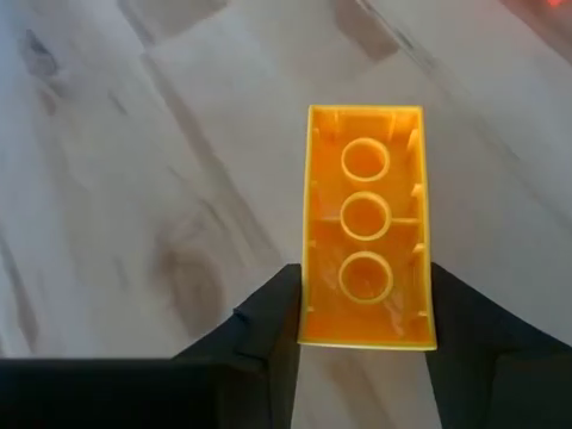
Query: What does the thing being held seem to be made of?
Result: It looks like it's made of plastic.
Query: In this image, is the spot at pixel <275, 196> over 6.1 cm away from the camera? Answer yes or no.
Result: yes
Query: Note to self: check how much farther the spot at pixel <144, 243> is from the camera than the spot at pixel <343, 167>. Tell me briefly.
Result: The gap is 4.0 cm.
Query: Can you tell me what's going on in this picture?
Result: A dark gripper is holding a yellow-orange toy building block with its hollow underside facing the camera, above a pale surface with a wood-grain look.
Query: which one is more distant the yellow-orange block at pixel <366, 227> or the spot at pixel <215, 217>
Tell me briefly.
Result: The spot at pixel <215, 217> is more distant.
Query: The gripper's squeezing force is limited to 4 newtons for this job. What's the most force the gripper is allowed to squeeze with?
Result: 4 newtons
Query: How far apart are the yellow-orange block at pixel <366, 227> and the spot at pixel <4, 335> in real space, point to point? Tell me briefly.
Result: About 13.1 cm, straight-line.
